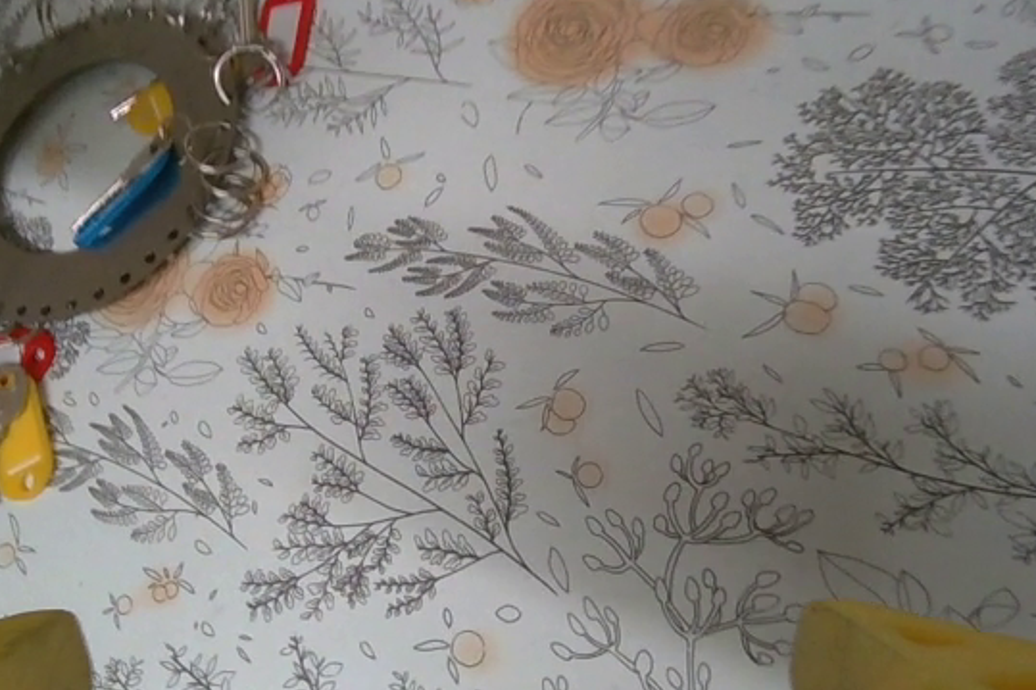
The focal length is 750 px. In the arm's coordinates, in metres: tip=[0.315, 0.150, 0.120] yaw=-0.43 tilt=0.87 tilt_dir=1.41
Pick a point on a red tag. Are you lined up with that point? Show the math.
Red tag: at (287, 14)
Going straight down, the gripper lands at: (564, 650)
Error right in the picture ≈ -0.087 m
Error up in the picture ≈ 0.230 m
Picture right, in the arm's axes = (cos(yaw), sin(yaw)) = (cos(-0.43), sin(-0.43)) = (0.909, -0.417)
Picture up, in the arm's axes = (-sin(yaw), cos(yaw)) = (0.417, 0.909)
Move = error right * picture right + error up * picture up = -0.087 * (0.909, -0.417) + 0.230 * (0.417, 0.909) = (0.017, 0.245) m
Goal = tip + move = (0.315, 0.150) + (0.017, 0.245) = (0.332, 0.395) m
Length of the move = sqrt(0.017^2 + 0.245^2) = 0.246 m
Lined up (within 0.02 m)? 0.246 >= 0.02, so no
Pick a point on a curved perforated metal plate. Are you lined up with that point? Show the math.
Curved perforated metal plate: at (14, 283)
Going straight down, the gripper lands at: (564, 650)
Error right in the picture ≈ -0.194 m
Error up in the picture ≈ 0.131 m
Picture right, in the arm's axes = (cos(yaw), sin(yaw)) = (cos(-0.43), sin(-0.43)) = (0.909, -0.417)
Picture up, in the arm's axes = (-sin(yaw), cos(yaw)) = (0.417, 0.909)
Move = error right * picture right + error up * picture up = -0.194 * (0.909, -0.417) + 0.131 * (0.417, 0.909) = (-0.122, 0.200) m
Goal = tip + move = (0.315, 0.150) + (-0.122, 0.200) = (0.193, 0.350) m
Length of the move = sqrt((-0.122)^2 + 0.200^2) = 0.234 m
Lined up (within 0.02 m)? 0.234 >= 0.02, so no
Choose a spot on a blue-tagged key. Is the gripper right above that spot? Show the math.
Blue-tagged key: at (150, 173)
Going straight down, the gripper lands at: (564, 650)
Error right in the picture ≈ -0.132 m
Error up in the picture ≈ 0.161 m
Picture right, in the arm's axes = (cos(yaw), sin(yaw)) = (cos(-0.43), sin(-0.43)) = (0.909, -0.417)
Picture up, in the arm's axes = (-sin(yaw), cos(yaw)) = (0.417, 0.909)
Move = error right * picture right + error up * picture up = -0.132 * (0.909, -0.417) + 0.161 * (0.417, 0.909) = (-0.053, 0.201) m
Goal = tip + move = (0.315, 0.150) + (-0.053, 0.201) = (0.262, 0.351) m
Length of the move = sqrt((-0.053)^2 + 0.201^2) = 0.208 m
Lined up (within 0.02 m)? 0.208 >= 0.02, so no
